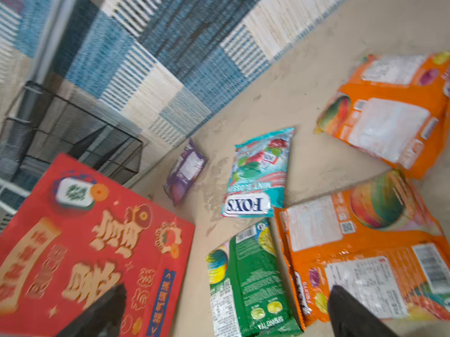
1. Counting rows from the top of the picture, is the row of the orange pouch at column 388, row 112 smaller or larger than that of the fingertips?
smaller
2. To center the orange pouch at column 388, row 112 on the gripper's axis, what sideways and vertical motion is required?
right 18.8 cm and up 4.7 cm
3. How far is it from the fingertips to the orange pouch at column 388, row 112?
about 26.6 cm
